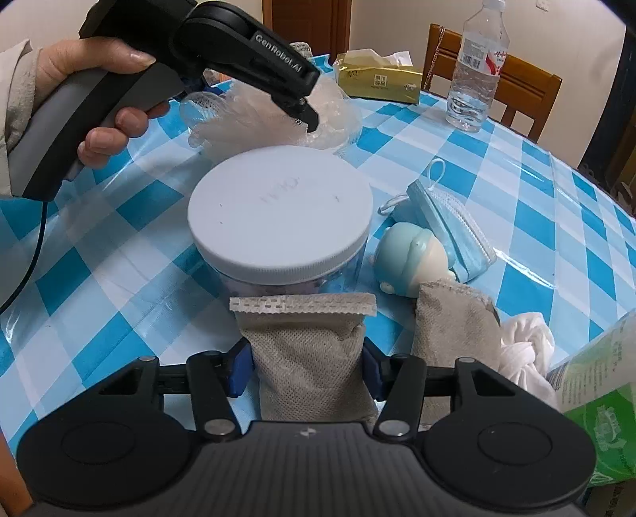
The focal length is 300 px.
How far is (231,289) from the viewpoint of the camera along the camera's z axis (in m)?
0.14

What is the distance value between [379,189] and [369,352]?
0.18 meters

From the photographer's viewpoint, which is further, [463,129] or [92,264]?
[463,129]

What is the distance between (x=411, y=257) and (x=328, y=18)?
2107mm

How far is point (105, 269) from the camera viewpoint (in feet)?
0.66

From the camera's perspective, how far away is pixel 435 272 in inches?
6.40

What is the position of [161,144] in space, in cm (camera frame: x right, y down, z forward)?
(-18.0, -15.7, 30.6)

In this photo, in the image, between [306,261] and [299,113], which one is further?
[299,113]

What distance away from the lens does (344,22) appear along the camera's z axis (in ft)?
4.69

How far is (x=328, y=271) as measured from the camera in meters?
0.13

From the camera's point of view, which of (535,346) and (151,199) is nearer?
(535,346)

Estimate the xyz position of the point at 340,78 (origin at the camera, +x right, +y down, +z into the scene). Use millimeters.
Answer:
(47, -289, 371)

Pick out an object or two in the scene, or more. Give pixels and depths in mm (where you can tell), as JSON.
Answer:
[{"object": "white knotted cloth", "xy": [524, 353], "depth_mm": 137}, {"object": "pale blue squishy toy", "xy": [413, 262], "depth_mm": 161}, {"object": "green package", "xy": [596, 417]}, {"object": "grey fabric sachet", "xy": [308, 358], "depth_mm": 131}, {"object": "white lid", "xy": [280, 212], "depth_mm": 138}, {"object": "blue face mask", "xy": [449, 222], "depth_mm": 195}]

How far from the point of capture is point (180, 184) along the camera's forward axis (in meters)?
0.26

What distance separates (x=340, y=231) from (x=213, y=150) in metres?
0.13

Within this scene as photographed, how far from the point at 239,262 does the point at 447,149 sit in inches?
12.39

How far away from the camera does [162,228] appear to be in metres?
0.23

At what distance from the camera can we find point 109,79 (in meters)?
0.10
